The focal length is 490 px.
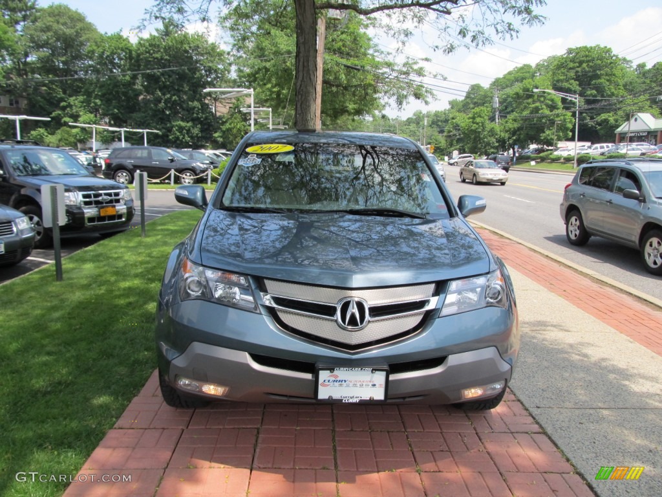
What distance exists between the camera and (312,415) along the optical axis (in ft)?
10.5

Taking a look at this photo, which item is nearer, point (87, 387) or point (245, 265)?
point (245, 265)

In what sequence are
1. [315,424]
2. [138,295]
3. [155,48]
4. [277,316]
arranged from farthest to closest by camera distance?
[155,48] → [138,295] → [315,424] → [277,316]

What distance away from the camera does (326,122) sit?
29.0 metres

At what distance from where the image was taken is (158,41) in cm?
5419

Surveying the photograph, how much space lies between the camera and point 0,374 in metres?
3.46

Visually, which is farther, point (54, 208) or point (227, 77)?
point (227, 77)

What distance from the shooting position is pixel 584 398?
11.8ft

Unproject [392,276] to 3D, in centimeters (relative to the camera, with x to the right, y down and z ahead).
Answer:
(31, 14, 252)

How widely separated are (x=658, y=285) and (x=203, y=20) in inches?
372

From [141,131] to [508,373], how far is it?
5253 cm

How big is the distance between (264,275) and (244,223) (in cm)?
70

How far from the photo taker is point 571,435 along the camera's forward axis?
310cm

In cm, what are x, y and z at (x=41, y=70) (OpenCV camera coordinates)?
(-4027, -2479, 6812)

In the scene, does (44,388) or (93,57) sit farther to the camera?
(93,57)

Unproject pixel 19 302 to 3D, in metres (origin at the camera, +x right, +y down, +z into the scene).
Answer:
(-3.24, 0.56, 5.08)

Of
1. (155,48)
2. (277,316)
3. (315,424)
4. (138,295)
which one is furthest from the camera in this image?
(155,48)

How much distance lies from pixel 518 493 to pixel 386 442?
0.76 m

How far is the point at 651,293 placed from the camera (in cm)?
674

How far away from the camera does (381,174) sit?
388 centimetres

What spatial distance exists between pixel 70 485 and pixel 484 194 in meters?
21.3

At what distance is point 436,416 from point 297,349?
4.49ft

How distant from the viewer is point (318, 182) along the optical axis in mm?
3703
